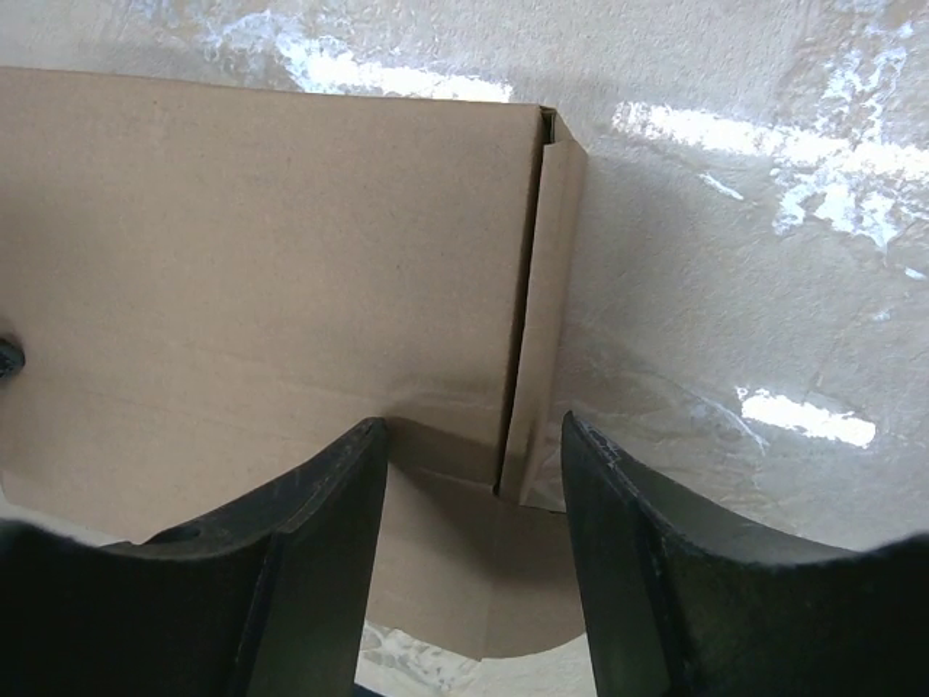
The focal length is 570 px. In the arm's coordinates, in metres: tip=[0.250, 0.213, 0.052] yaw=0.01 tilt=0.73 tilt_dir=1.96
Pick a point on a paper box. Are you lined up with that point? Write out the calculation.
Paper box: at (262, 262)
Where the gripper would land if lowered vertically: (470, 425)
Gap right in the image: about -0.052 m
Gap up in the image: about 0.043 m
Image right, in the arm's axes = (cos(yaw), sin(yaw)) = (cos(0.01), sin(0.01)) = (1.000, 0.010)
Image up, in the arm's axes = (-sin(yaw), cos(yaw)) = (-0.010, 1.000)
Move = gap right * image right + gap up * image up = -0.052 * (1.000, 0.010) + 0.043 * (-0.010, 1.000) = (-0.052, 0.042) m
New position = tip + move = (0.250, 0.213) + (-0.052, 0.042) = (0.198, 0.255) m
Length of the move = sqrt((-0.052)^2 + 0.042^2) = 0.067 m
Lined up (within 0.02 m)? 0.067 >= 0.02, so no
